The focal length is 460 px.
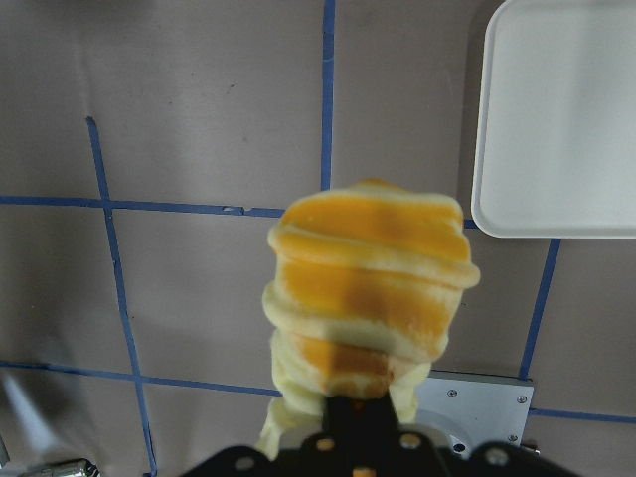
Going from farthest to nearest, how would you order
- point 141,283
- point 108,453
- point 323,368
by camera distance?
point 108,453 → point 141,283 → point 323,368

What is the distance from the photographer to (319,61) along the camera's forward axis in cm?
42.8

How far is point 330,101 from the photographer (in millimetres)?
441

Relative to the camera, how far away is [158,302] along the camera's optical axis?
0.56 m

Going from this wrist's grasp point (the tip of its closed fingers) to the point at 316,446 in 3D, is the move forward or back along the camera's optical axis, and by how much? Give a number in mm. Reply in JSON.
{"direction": "back", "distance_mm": 48}

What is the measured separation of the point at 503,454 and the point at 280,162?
0.40m

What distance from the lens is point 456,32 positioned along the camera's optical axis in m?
0.41

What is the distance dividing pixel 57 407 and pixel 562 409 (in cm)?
67.7

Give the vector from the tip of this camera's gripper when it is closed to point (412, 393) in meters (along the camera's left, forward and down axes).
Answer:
(-0.020, 0.000, -0.005)

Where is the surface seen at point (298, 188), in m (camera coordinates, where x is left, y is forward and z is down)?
(0.027, 0.480, -0.049)

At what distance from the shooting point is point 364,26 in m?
0.41

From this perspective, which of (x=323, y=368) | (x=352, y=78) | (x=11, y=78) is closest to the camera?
(x=323, y=368)

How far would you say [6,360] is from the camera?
2.062 feet

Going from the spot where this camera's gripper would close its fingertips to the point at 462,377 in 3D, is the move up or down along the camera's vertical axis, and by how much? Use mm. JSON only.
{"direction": "down", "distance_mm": 107}

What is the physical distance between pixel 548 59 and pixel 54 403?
745 millimetres

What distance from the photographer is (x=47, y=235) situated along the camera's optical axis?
540mm

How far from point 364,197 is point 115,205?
17.09 inches

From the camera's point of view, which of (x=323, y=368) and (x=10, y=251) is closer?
(x=323, y=368)

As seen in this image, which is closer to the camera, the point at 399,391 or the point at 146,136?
the point at 399,391

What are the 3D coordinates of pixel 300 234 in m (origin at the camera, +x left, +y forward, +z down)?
(0.008, 0.153, 0.000)

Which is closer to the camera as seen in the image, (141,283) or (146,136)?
(146,136)

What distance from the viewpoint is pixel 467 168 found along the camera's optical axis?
45.1 cm

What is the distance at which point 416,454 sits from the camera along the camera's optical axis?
108mm

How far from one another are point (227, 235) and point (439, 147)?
24.5cm

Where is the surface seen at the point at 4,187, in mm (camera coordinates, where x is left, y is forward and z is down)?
(365, 522, -55)

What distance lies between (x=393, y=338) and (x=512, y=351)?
1.442 feet

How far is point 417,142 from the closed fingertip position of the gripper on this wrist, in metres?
0.33
